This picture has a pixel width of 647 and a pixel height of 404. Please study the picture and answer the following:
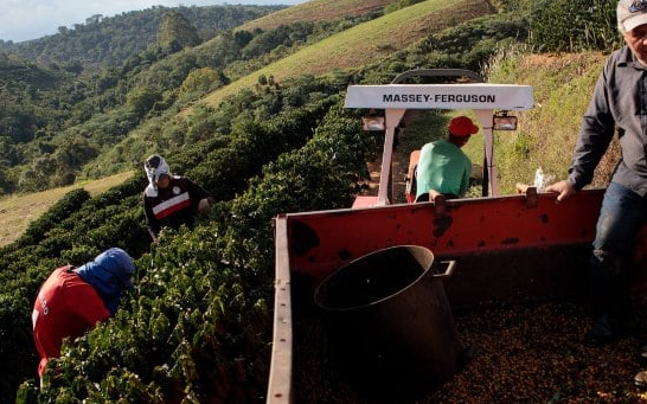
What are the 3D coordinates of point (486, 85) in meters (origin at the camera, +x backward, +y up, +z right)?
(-4.40, 0.88, 1.24)

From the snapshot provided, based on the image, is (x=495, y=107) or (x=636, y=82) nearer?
(x=636, y=82)

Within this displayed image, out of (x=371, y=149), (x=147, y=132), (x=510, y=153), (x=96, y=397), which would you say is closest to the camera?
(x=96, y=397)

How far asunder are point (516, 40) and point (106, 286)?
24.3 meters

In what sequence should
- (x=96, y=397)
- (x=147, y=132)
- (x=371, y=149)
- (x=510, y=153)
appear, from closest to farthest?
(x=96, y=397) → (x=510, y=153) → (x=371, y=149) → (x=147, y=132)

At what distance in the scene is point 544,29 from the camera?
55.1ft

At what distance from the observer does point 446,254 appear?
4.04 meters

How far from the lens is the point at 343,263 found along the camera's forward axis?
4.00m

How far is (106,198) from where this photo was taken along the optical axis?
1580 cm

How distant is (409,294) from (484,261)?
52.0 inches

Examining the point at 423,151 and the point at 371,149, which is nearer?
the point at 423,151

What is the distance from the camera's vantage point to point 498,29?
3219 centimetres

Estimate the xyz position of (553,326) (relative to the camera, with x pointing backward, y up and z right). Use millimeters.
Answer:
(-3861, -834, 1546)

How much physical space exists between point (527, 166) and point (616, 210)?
6391 millimetres

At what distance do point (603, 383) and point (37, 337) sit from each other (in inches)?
148

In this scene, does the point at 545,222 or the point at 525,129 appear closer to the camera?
the point at 545,222

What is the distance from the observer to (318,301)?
126 inches

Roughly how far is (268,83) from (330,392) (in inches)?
1638

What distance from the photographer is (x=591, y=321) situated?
3830 mm

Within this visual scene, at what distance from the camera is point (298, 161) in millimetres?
9095

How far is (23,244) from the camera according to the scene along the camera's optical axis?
14.0 metres

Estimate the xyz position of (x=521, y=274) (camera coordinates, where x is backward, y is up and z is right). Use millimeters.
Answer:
(-4066, -508, 1398)

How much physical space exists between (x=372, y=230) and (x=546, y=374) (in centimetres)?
141
